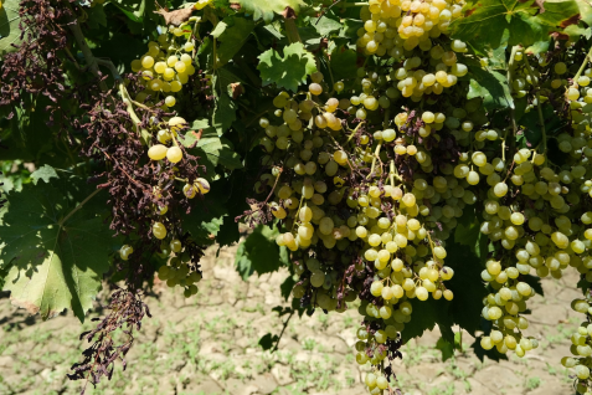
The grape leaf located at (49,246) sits 727 mm from the camera.
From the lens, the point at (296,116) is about 659 mm away.
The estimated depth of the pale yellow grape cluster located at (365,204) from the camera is 643 mm.
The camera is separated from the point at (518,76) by 691 mm.
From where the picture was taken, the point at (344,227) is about 663 mm away.
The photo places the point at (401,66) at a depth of 658 mm.
